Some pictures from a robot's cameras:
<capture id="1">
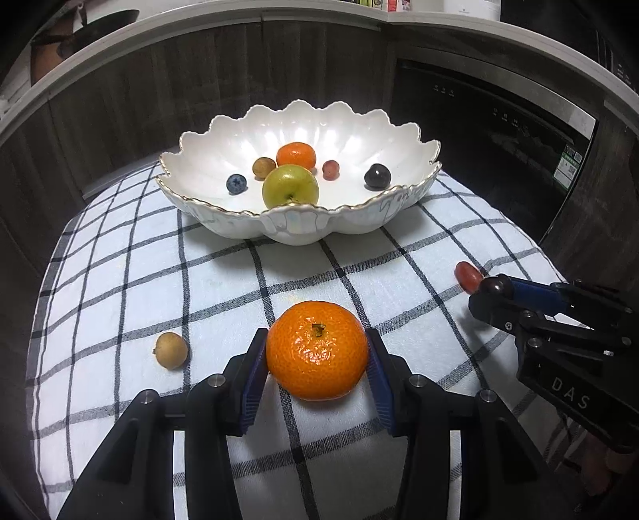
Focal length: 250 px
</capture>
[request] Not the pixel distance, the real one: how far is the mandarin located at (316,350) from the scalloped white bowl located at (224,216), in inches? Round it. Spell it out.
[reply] Four inches.
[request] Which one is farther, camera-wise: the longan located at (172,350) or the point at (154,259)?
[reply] The point at (154,259).
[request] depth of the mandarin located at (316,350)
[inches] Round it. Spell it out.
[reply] Four inches.
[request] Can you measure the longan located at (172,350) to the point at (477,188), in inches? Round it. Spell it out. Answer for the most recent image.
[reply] Twenty-seven inches.
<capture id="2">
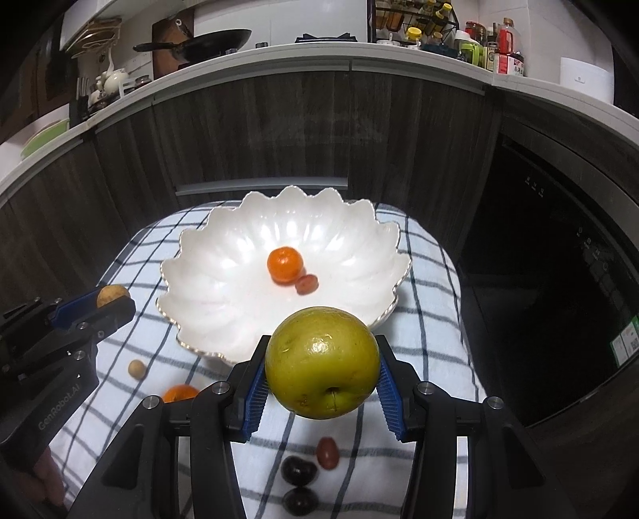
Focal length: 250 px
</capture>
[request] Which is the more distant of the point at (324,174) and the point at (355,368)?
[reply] The point at (324,174).
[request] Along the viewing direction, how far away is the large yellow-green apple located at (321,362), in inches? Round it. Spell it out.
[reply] Three inches.
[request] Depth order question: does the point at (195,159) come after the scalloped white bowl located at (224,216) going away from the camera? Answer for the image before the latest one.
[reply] Yep.
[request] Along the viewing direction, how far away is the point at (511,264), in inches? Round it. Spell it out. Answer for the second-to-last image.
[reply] Seven inches.
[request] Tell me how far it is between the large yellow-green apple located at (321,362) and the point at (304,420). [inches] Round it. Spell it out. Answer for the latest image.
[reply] Six inches.
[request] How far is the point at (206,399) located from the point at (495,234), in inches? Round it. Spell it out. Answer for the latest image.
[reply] Twenty-eight inches.
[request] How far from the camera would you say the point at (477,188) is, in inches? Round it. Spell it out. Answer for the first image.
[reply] Twenty inches.
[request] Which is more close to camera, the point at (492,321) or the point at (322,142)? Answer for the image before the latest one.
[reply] The point at (492,321).
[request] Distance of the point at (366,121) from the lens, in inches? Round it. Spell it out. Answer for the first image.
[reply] Eleven inches.
